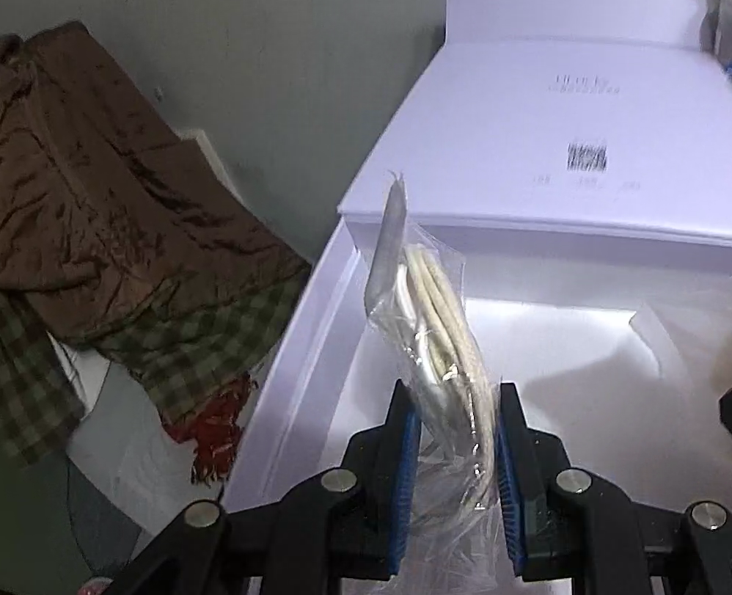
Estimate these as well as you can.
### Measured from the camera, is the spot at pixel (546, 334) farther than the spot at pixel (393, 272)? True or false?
true

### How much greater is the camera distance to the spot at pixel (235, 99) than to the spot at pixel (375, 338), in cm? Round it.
35 cm

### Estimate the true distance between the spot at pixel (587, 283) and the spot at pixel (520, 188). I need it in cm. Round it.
5 cm

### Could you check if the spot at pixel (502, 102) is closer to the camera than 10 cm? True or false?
false

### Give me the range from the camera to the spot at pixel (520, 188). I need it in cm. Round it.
19 cm

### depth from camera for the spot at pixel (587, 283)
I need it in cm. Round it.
19 cm

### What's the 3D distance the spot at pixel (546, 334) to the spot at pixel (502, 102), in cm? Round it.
14 cm

